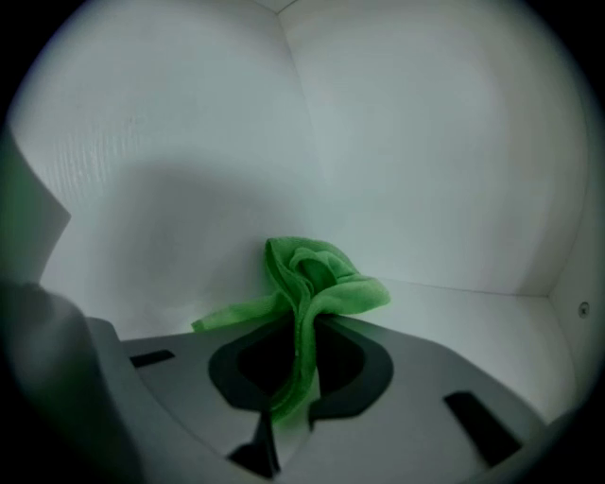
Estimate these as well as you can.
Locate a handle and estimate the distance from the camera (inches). Not found
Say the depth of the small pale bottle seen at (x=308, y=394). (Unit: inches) No small pale bottle in view
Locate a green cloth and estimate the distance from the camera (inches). (x=319, y=275), 4.3 in
